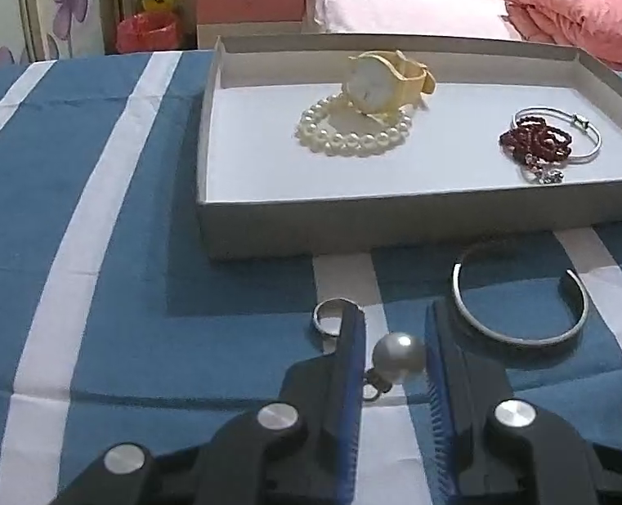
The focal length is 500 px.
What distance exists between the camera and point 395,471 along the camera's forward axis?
0.161 metres

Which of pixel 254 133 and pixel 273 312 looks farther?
pixel 254 133

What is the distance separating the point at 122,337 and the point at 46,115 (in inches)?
8.86

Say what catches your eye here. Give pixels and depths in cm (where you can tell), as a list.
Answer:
- silver open bangle (516,306)
- dark red bead bracelet (533,143)
- small white pearl earring (398,355): 11.4 cm
- shallow grey cardboard tray (398,221): 22.5 cm
- white pearl bracelet (351,141)
- yellow wristwatch (386,82): 30.9 cm

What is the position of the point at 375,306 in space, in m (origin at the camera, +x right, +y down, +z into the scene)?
(0.027, 0.023, 0.215)

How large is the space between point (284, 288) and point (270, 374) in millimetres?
45

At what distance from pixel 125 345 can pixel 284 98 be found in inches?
8.59

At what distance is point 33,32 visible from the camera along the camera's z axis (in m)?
1.256

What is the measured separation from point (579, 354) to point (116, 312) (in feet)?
0.663

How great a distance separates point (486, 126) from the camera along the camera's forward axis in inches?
12.93

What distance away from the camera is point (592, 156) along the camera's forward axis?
1.003 feet

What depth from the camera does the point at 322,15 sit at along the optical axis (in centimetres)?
146.1

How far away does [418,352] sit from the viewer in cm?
11.5

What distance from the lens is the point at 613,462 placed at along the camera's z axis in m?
0.063

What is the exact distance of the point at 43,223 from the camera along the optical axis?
250 millimetres

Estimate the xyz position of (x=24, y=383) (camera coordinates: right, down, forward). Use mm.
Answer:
(-120, 56, 180)

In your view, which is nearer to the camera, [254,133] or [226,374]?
[226,374]

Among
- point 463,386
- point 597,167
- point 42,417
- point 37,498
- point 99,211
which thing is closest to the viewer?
point 463,386
